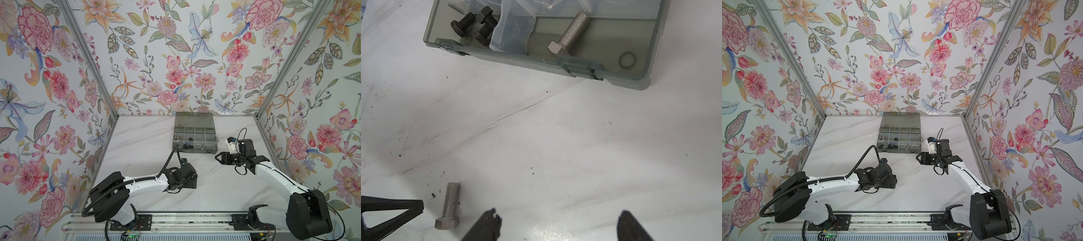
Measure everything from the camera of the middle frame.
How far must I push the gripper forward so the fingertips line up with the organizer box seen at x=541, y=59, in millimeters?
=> approx. 118 millimeters
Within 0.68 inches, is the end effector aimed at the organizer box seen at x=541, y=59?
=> no
